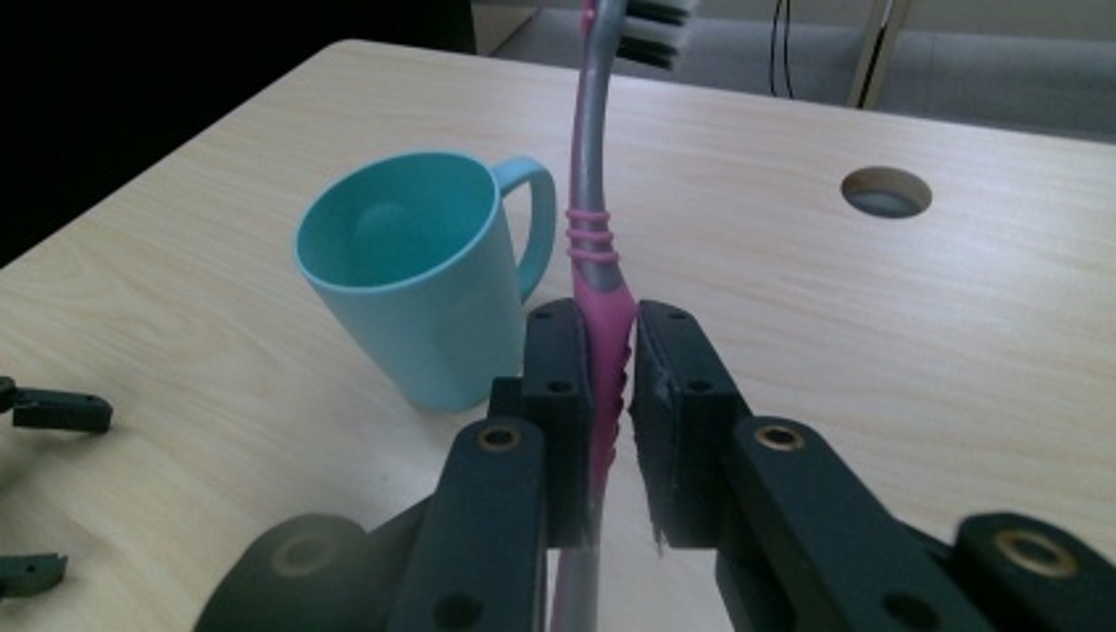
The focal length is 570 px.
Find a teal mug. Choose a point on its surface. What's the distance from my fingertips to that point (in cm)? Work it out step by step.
Where the fingertips would meet: at (602, 348), depth ≈ 11.2 cm
Teal mug: at (417, 222), depth ≈ 28.3 cm
Forward = object depth − fingertip depth = 28.3 − 11.2 = 17.1 cm
Right of the fingertips ≈ -7.8 cm
Down from the fingertips ≈ -5.2 cm
Total distance = √(forward² + right² + down²) = √(17.1² + (-7.8)² + (-5.2)²) = 19.5 cm
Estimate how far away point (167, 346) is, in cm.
34.6
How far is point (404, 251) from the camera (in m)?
0.289
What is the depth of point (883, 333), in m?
0.282
